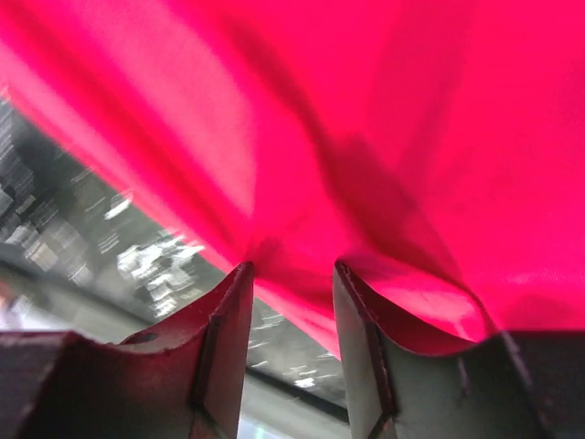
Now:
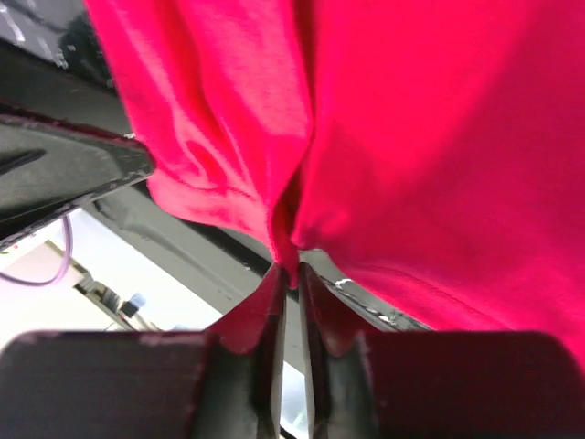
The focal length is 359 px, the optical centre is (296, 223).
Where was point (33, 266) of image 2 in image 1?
out of view
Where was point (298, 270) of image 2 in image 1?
moved
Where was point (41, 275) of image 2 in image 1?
out of view
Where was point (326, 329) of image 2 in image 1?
on the gripper
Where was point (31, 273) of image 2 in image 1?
out of view
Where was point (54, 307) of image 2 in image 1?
out of view
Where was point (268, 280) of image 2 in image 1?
on the gripper
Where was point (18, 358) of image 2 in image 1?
on the gripper
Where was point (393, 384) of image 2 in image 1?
on the gripper
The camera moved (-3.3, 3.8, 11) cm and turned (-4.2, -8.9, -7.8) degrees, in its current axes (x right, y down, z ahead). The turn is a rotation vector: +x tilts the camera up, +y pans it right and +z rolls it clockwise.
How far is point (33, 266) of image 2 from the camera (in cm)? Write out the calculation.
Same point in image 1: out of view, so can't triangulate
Estimated depth ≈ 223.0 cm
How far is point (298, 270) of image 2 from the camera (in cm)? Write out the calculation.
Same point in image 1: it moved, so can't triangulate
Estimated depth ≈ 13.8 cm
